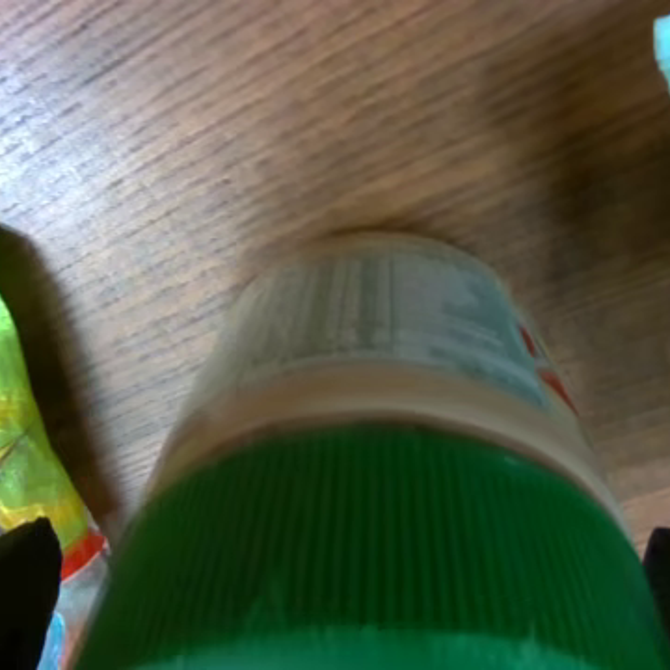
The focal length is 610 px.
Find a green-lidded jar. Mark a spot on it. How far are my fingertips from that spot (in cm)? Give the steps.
Where the fingertips would meet: pixel (348, 554), depth ≈ 9.5 cm
Green-lidded jar: pixel (369, 542), depth ≈ 5.6 cm
Forward = object depth - fingertip depth = 5.6 - 9.5 = -3.9 cm
Right of the fingertips ≈ 0.2 cm
Down from the fingertips ≈ -1.5 cm
Distance = √(forward² + right² + down²) = √((-3.9)² + 0.2² + (-1.5)²) = 4.2 cm
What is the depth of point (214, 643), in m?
0.051
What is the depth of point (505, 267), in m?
0.120
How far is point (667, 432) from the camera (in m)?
0.137
